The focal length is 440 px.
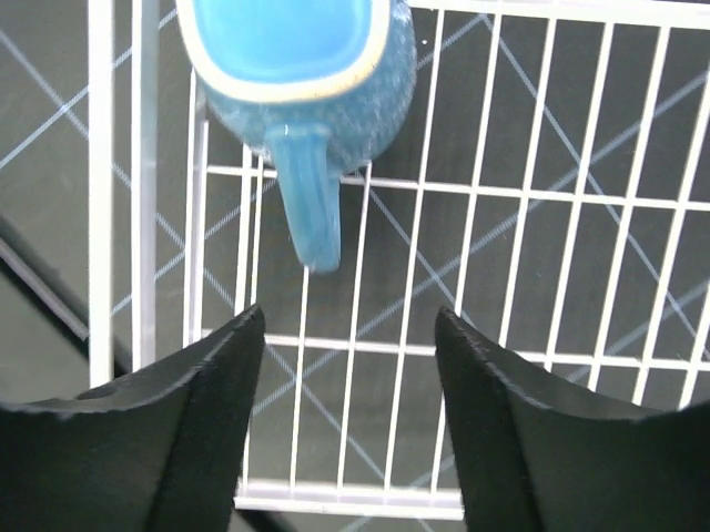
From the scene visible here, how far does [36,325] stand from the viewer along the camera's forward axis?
0.264m

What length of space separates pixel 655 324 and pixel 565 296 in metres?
0.059

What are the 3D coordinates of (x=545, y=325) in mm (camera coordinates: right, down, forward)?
(118, 37, 271)

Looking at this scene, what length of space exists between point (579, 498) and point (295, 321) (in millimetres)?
218

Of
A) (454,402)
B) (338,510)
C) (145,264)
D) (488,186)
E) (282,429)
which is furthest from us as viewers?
(282,429)

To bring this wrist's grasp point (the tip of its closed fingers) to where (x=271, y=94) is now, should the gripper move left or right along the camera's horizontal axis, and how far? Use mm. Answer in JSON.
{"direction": "left", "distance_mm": 18}

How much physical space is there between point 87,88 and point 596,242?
0.311 m

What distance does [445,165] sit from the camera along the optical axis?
25.3cm

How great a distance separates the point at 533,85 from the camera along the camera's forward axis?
24.6 cm

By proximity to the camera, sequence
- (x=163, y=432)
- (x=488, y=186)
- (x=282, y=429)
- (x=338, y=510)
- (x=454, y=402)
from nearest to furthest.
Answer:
(x=163, y=432)
(x=454, y=402)
(x=338, y=510)
(x=488, y=186)
(x=282, y=429)

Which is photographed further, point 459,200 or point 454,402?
point 459,200

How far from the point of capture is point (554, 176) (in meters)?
0.255

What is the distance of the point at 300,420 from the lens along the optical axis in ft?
0.917

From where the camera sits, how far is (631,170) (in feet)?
0.835

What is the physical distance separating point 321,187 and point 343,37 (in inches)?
1.77

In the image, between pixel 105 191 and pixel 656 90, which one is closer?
pixel 105 191

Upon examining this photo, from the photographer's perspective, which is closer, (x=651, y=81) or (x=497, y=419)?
(x=497, y=419)

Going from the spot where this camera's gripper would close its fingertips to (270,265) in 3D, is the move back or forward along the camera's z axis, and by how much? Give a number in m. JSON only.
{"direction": "forward", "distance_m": 0.111}

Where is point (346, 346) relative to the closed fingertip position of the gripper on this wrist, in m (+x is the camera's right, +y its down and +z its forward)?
(-0.003, 0.032, 0.120)

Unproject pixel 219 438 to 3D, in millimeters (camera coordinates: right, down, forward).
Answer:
(-33, 41, 103)

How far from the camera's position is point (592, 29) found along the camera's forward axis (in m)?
0.241

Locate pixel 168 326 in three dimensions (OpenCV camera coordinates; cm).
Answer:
(-11.6, 3.8, 26.7)

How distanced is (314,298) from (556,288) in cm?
14.9

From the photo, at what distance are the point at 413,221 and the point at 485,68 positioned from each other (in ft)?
0.311

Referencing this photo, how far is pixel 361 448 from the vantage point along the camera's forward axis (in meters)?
0.284

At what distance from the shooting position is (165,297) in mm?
264

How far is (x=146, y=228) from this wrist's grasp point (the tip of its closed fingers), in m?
0.078
